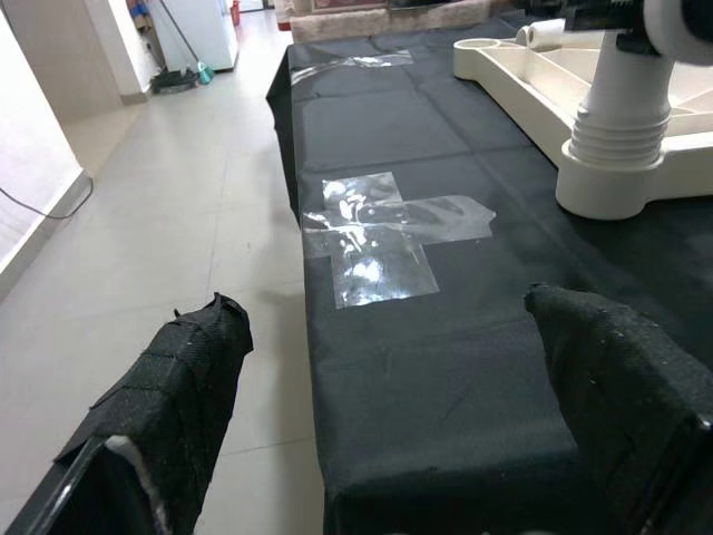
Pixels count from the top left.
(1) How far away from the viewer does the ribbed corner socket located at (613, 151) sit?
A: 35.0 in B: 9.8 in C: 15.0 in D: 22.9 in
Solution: B
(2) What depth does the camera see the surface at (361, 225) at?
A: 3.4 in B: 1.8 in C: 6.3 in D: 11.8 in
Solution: D
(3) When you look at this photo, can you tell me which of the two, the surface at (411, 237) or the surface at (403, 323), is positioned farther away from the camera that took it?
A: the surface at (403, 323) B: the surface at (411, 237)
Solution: B
